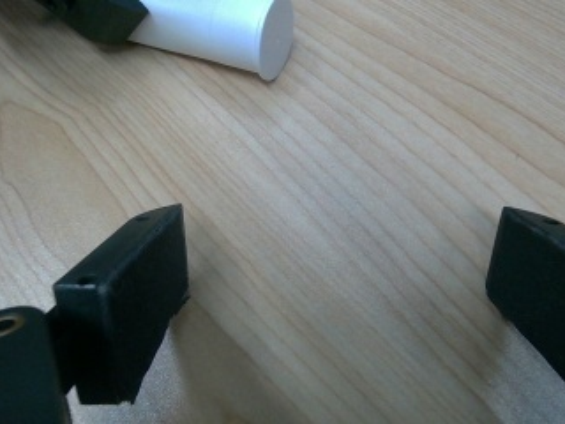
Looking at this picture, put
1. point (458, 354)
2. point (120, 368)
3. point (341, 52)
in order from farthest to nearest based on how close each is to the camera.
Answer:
point (341, 52), point (458, 354), point (120, 368)

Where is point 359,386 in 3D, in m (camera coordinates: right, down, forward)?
(0.018, 0.040, 0.088)

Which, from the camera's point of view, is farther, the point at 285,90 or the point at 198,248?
the point at 285,90

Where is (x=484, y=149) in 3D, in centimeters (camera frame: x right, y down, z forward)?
(6.4, -2.0, 11.8)

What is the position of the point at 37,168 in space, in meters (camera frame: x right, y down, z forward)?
(-0.076, -0.013, 0.122)

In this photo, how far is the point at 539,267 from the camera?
7.0 cm

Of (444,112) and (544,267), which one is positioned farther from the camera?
(444,112)

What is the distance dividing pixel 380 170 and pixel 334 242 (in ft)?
0.093

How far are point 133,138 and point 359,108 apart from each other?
0.075 metres

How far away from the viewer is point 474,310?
0.095m

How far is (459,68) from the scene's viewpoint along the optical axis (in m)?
0.135

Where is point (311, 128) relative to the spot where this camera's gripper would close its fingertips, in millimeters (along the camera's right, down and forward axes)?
(-4, -34, 13)

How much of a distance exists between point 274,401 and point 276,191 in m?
0.056

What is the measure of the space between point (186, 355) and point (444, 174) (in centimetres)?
8.8

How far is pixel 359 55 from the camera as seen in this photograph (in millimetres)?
140

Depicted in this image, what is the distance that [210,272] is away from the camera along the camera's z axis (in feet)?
0.339

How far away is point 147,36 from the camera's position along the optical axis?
0.444ft

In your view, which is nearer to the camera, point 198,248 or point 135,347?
point 135,347

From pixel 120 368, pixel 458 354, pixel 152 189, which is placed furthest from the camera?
pixel 152 189

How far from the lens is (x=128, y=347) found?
0.065 m

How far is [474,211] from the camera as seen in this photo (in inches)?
4.26

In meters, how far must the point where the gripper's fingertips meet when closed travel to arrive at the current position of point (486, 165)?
0.053

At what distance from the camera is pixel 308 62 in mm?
139

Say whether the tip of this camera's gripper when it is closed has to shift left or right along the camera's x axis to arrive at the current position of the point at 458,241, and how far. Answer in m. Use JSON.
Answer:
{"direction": "right", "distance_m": 0.035}

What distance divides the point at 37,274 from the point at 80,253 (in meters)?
0.012

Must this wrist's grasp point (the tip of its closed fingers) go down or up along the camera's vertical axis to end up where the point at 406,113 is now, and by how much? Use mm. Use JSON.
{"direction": "up", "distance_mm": 39}

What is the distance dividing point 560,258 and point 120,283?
7.5 cm
